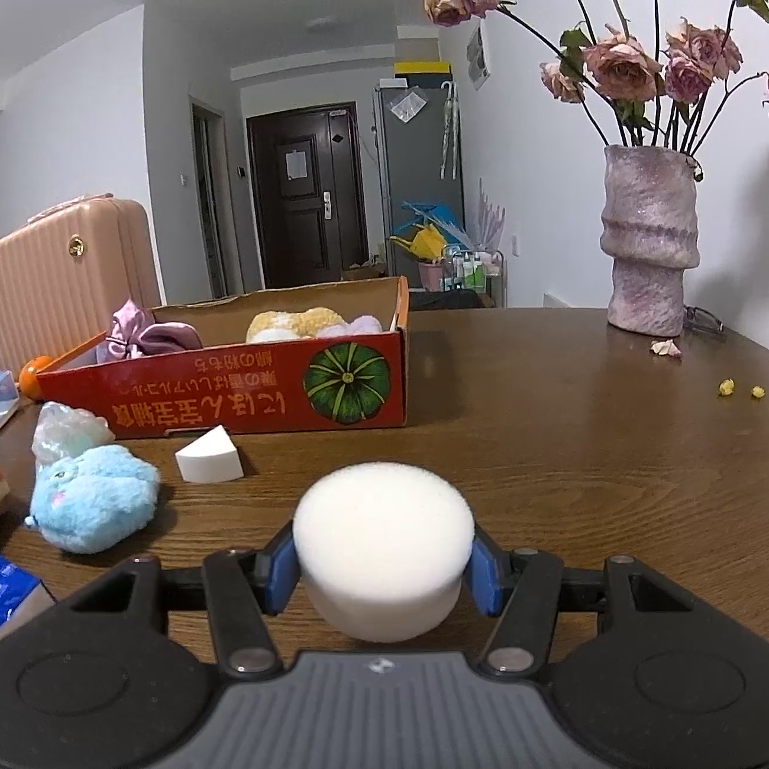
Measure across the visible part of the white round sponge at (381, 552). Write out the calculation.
True span ~ 4.6 cm
Opposite edges: (297, 552), (469, 552)
Span in pixels = 469 - 297 = 172 px
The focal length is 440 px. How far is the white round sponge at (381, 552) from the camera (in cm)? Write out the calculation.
Depth = focal length * true span / span in pixels = 440 * 4.6 / 172 = 11.8 cm
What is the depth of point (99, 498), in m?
0.200
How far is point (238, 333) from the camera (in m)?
0.516
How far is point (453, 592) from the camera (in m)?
0.113
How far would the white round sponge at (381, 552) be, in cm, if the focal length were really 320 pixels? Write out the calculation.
Depth = focal length * true span / span in pixels = 320 * 4.6 / 172 = 8.6 cm
